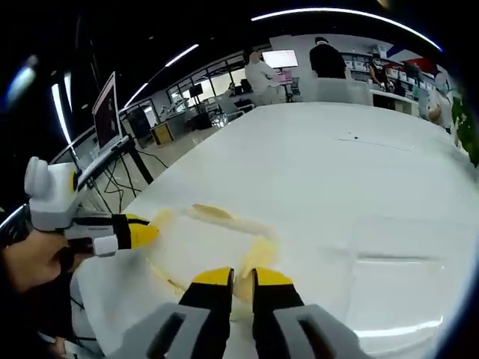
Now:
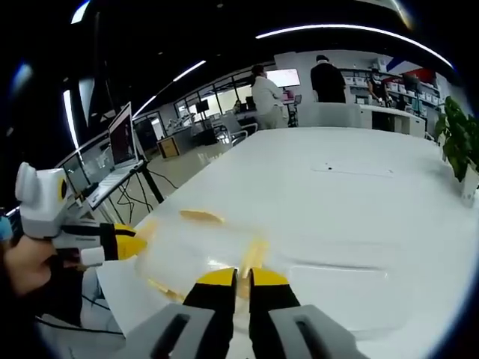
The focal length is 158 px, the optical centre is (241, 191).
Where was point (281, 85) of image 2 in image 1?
[277, 66]
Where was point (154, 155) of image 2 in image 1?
[148, 143]
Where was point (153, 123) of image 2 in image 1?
[145, 111]
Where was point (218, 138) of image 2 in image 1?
[213, 122]
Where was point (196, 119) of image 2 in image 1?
[190, 104]
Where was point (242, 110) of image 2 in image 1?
[237, 93]
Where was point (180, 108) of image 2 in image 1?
[173, 95]
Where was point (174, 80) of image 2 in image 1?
[165, 65]
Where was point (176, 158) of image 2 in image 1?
[170, 144]
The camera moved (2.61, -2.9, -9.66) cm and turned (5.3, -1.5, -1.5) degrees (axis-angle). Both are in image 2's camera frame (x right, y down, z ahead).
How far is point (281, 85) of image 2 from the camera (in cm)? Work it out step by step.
Same point in image 1: (277, 66)
Lens distortion: too large to triangulate
Depth by eye ≈ 209.6 cm
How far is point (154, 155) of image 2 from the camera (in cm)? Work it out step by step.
Same point in image 1: (148, 143)
Lens distortion: too large to triangulate
Depth by eye ≈ 503.0 cm
